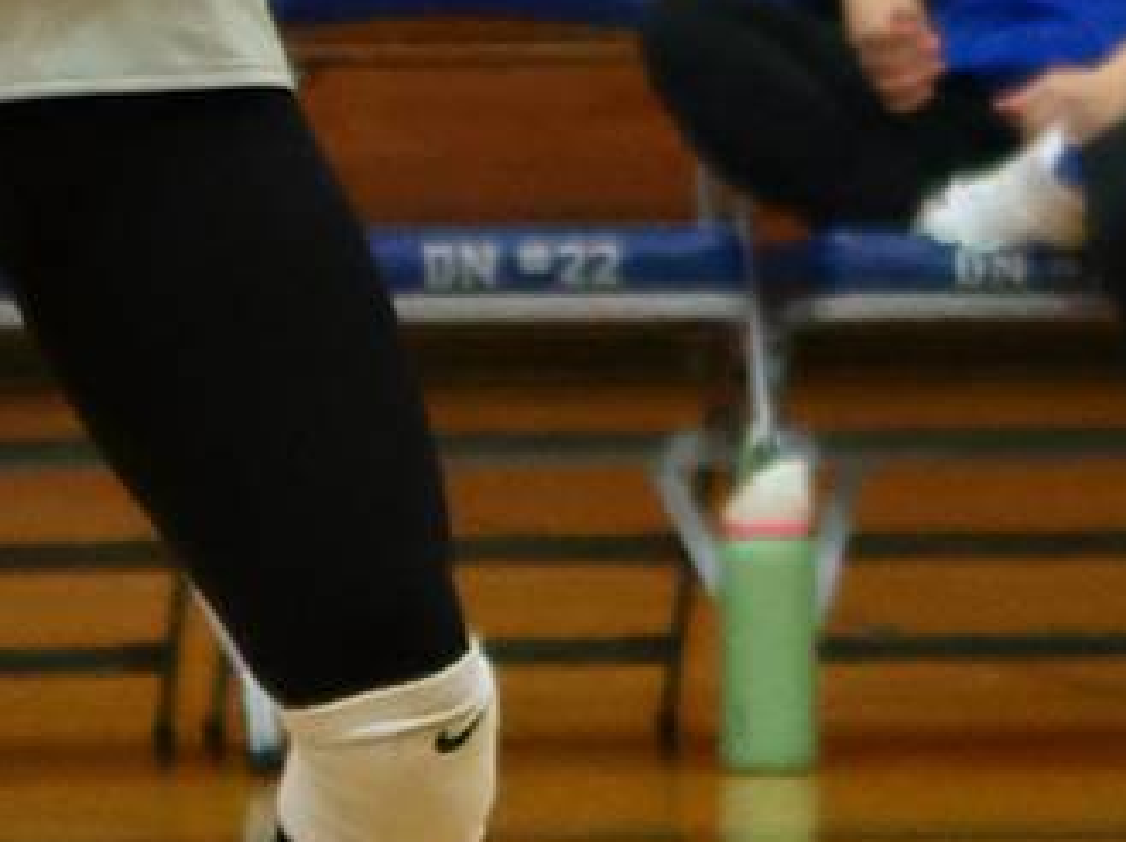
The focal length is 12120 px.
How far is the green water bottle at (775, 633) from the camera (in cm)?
1363.3
